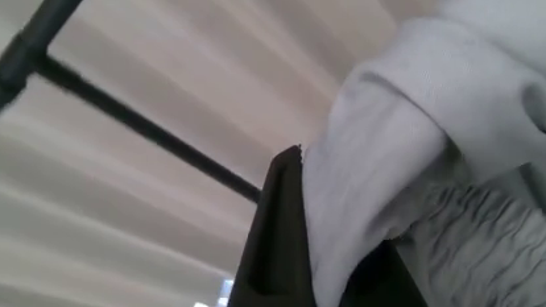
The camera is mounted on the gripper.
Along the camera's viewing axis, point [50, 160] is 1.20 metres out.
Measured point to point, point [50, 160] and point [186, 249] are 0.56 metres apart.
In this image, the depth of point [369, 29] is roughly 1.24 metres.
